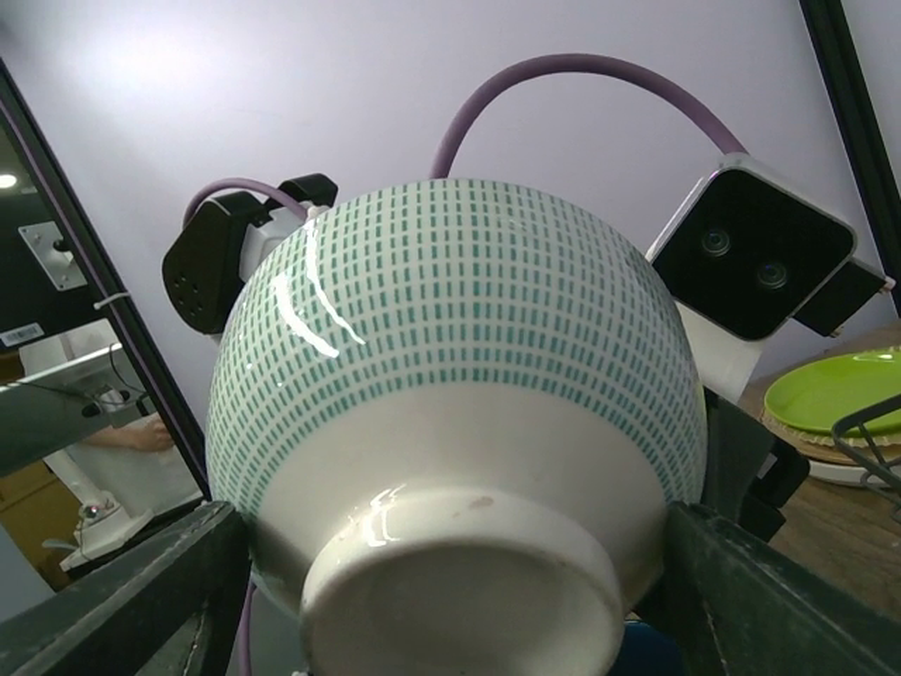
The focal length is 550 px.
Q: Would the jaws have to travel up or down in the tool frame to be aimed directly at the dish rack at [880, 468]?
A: down
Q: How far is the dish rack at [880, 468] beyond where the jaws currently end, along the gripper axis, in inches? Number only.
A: 7.4
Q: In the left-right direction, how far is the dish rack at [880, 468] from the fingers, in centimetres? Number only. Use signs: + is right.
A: 24.9
